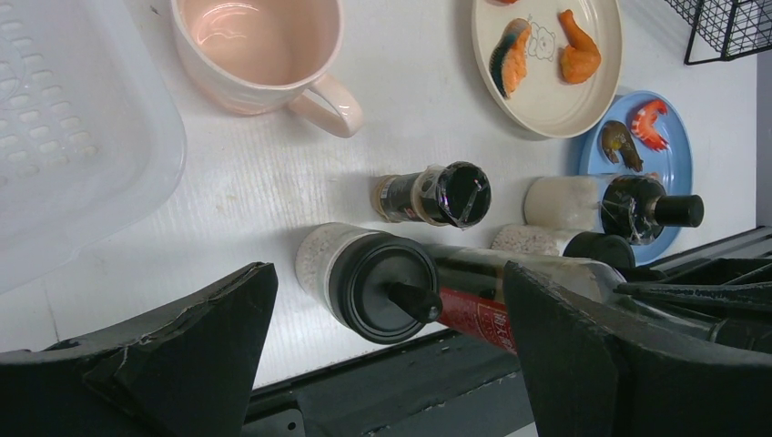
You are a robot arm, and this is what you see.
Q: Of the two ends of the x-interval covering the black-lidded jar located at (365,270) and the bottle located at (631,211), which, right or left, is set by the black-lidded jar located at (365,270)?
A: left
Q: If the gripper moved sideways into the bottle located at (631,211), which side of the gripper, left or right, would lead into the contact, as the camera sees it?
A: right
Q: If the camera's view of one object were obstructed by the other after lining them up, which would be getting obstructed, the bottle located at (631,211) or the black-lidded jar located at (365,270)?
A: the bottle
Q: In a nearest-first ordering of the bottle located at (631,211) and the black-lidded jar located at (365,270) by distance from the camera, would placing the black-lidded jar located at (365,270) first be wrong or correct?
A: correct
